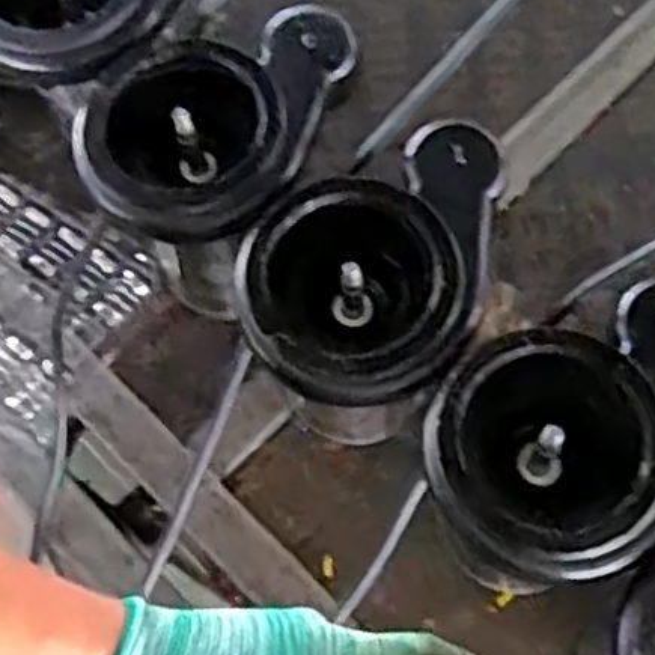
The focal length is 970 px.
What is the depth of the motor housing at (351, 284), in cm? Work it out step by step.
Endpoints: (472, 125), (324, 436)
Actual span ≈ 18.4 cm
Span in the image = √((472 - 324)² + (436 - 125)²) = 344 px
Depth = focal length × actual span / span in the image = 970 × 18.4 / 344 = 51.9 cm
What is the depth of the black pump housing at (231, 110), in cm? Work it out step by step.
Endpoints: (71, 155), (357, 66)
Actual span ≈ 17.1 cm
Span in the image = √((357 - 71)² + (155 - 66)²) = 300 px
Depth = focal length × actual span / span in the image = 970 × 17.1 / 300 = 55.3 cm
